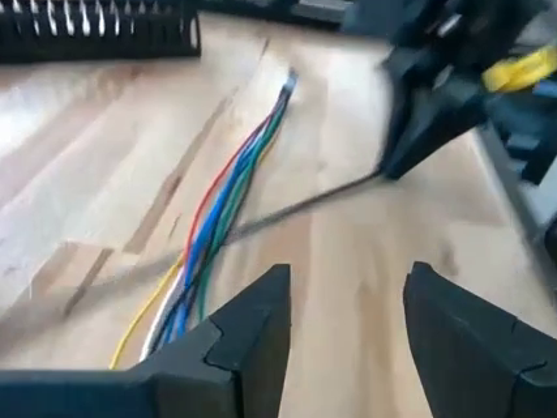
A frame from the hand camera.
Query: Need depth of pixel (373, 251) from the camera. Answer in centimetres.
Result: ~24.9 centimetres
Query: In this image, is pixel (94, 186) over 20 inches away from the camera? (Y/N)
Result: N
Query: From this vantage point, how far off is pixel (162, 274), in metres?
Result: ~0.222 metres
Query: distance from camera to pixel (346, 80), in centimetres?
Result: ~45.2 centimetres
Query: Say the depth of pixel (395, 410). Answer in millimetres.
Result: ~175 millimetres
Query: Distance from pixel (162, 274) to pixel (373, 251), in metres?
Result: ~0.120 metres
